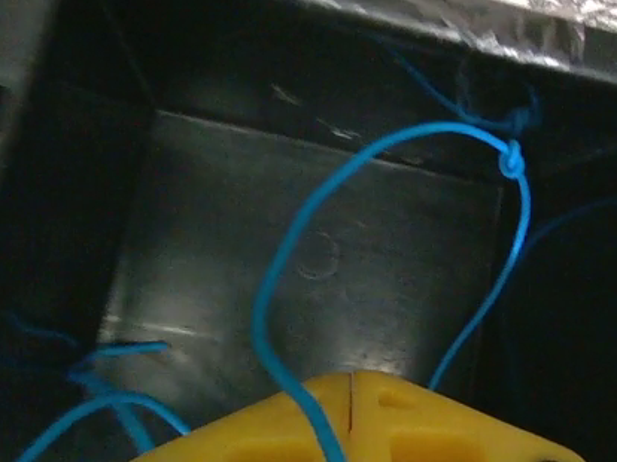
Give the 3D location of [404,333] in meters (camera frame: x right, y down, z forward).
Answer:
(0.026, 0.027, 0.154)

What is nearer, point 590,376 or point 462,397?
point 590,376

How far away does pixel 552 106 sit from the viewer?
0.098m

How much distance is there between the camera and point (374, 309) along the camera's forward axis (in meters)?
0.154

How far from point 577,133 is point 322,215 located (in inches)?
2.70

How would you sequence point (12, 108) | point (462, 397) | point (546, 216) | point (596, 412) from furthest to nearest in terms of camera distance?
1. point (462, 397)
2. point (546, 216)
3. point (596, 412)
4. point (12, 108)

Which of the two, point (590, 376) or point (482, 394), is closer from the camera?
point (590, 376)

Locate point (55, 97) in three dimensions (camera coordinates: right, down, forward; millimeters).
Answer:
(-38, -20, 87)

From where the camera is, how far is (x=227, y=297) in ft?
0.495

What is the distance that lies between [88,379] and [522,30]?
123 millimetres

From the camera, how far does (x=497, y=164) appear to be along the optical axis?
14.2 centimetres

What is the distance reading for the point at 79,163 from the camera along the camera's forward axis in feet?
0.343

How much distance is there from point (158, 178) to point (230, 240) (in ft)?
0.080

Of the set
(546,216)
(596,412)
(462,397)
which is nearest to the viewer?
(596,412)

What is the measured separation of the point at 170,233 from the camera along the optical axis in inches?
5.92

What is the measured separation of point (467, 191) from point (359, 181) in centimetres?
3.0

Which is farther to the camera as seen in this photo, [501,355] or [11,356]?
[501,355]

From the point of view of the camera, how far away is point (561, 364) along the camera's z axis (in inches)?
4.64

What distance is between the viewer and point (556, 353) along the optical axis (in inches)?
4.74

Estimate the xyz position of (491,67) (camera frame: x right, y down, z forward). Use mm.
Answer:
(29, -26, 90)

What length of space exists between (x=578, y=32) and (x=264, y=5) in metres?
0.049

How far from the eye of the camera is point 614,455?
0.097 metres

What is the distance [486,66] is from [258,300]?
8.6 cm
